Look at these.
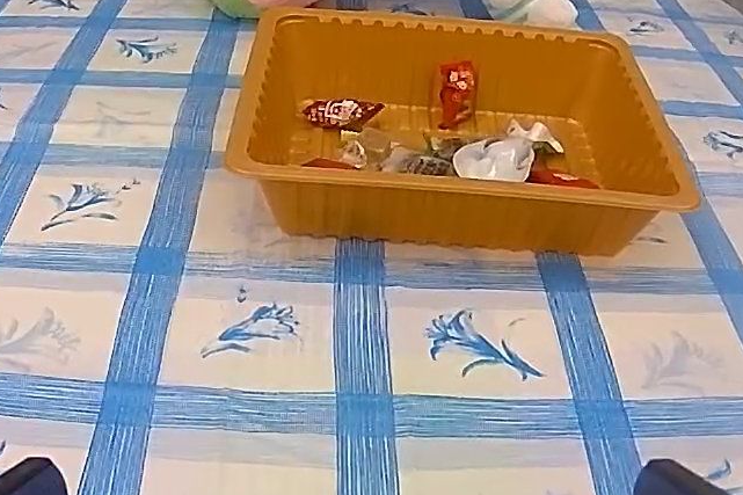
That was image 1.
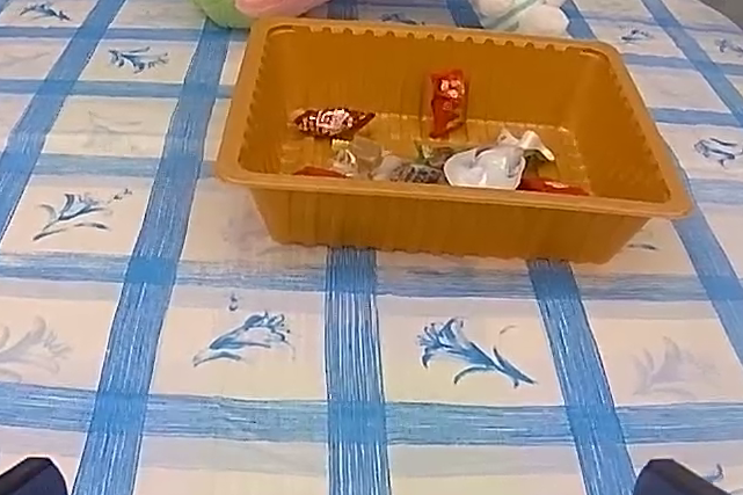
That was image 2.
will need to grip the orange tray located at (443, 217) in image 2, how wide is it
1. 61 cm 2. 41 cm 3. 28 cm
3.
